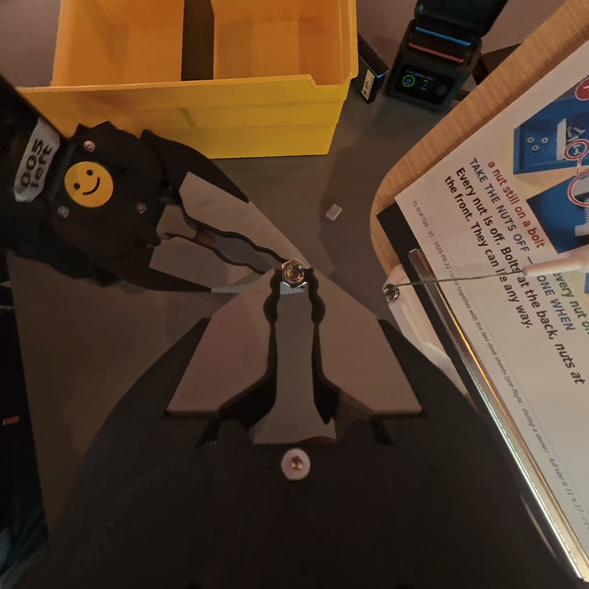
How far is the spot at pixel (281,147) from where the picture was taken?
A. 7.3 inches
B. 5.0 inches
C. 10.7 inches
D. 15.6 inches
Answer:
C. 10.7 inches
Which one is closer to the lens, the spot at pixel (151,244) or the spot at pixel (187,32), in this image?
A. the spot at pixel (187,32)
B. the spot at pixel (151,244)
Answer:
B. the spot at pixel (151,244)
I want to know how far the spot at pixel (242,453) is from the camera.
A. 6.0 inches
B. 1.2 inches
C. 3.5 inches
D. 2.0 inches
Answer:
D. 2.0 inches
